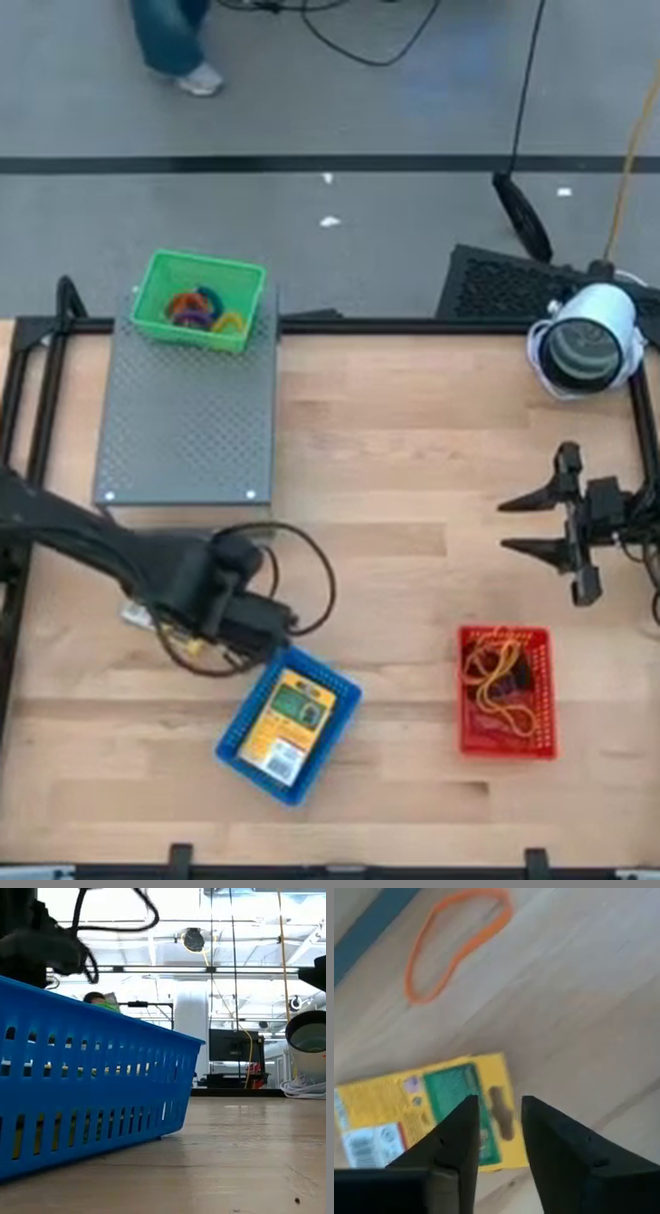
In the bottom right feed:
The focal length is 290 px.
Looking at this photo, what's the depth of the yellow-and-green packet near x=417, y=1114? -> 17.4 centimeters
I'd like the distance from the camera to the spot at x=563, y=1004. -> 16.6 centimeters
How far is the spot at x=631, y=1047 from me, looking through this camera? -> 16.8 centimeters
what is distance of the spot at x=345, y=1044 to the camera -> 18.3 centimeters
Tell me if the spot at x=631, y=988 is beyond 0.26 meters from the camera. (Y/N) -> N
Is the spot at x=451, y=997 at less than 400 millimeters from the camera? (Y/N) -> Y
